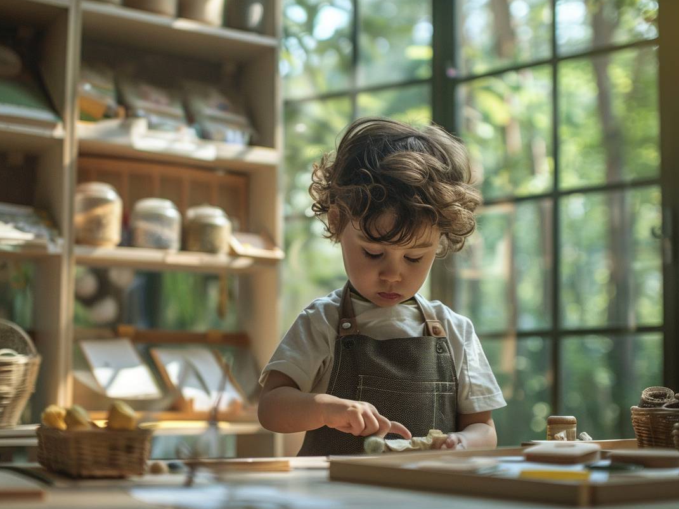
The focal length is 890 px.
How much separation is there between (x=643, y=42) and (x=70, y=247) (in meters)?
1.71

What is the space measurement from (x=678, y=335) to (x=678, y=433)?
1367 millimetres

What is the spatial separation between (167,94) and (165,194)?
1.07ft

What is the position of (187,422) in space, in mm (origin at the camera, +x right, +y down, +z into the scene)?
(-441, 489, 2588)

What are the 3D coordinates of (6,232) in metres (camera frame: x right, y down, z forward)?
(-0.90, -0.06, 2.39)

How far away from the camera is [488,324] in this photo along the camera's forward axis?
9.38 ft

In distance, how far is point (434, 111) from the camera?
298 centimetres

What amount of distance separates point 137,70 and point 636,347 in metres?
1.78

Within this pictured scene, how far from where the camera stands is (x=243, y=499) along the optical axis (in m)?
0.74

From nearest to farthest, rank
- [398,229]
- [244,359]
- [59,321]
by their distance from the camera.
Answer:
[398,229]
[59,321]
[244,359]

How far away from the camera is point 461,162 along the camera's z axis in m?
1.78

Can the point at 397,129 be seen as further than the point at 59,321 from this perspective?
No

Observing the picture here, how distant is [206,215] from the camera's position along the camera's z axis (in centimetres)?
273

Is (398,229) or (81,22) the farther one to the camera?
(81,22)

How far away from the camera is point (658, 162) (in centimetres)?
251

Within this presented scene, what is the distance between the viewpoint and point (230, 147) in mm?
2778

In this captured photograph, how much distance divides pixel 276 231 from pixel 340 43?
757 mm

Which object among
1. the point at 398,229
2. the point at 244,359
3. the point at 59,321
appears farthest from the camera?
the point at 244,359

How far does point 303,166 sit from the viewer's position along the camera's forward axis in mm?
3246

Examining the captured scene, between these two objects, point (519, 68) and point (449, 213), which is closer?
point (449, 213)

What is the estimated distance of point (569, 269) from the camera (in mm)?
2674

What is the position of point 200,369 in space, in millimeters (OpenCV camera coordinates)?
(-431, 358, 2759)

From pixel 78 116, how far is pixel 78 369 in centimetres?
74
